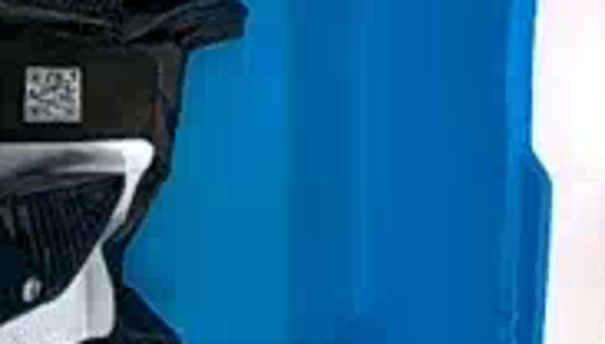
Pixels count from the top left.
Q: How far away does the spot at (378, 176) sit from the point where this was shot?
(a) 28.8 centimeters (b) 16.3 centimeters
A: a
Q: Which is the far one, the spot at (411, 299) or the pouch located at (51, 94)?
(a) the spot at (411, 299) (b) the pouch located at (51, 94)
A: a
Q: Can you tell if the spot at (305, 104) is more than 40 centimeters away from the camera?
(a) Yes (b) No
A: b
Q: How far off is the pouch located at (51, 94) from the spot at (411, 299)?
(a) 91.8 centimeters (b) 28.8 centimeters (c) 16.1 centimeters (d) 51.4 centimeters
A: c
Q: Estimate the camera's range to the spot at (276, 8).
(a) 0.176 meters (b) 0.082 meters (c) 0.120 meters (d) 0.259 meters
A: d
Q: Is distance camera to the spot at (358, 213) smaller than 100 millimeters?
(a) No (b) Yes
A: a
